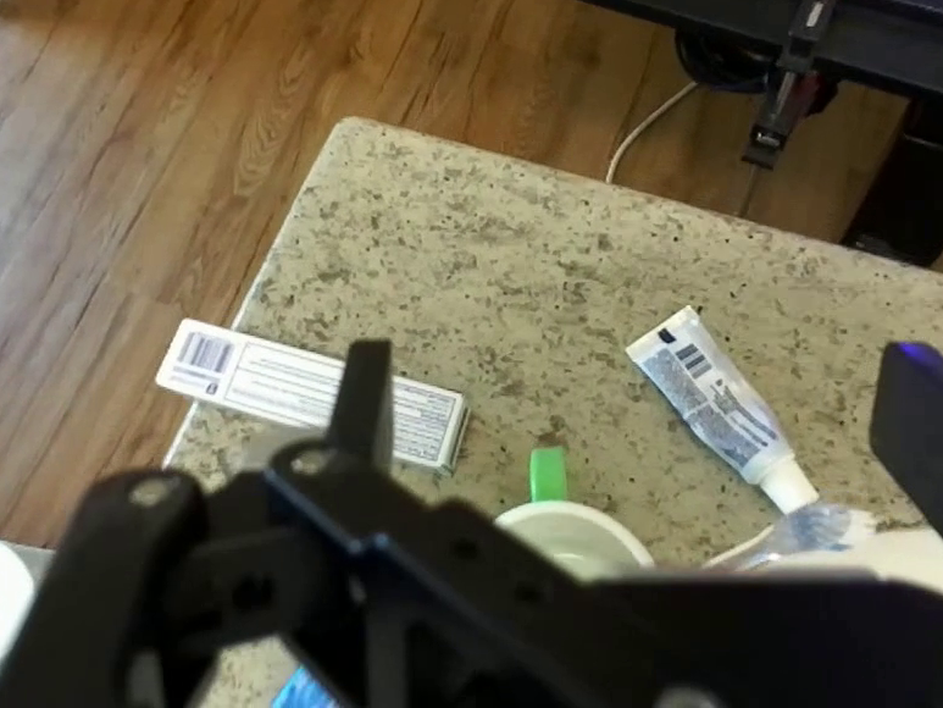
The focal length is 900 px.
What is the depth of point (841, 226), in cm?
129.8
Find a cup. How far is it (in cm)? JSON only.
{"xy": [572, 532], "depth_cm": 30.5}
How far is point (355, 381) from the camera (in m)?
0.138
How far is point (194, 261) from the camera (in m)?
1.429
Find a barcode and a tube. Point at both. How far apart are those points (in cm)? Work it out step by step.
Barcode: at (692, 358), depth: about 40.8 cm
Tube: at (719, 404), depth: about 39.7 cm
Difference across the image: about 2.1 cm
Depth difference = 40.8 - 39.7 = 1.1 cm
Total distance = sqrt(difference across the image^2 + depth difference^2) = sqrt(2.1^2 + 1.1^2) = 2.4 cm
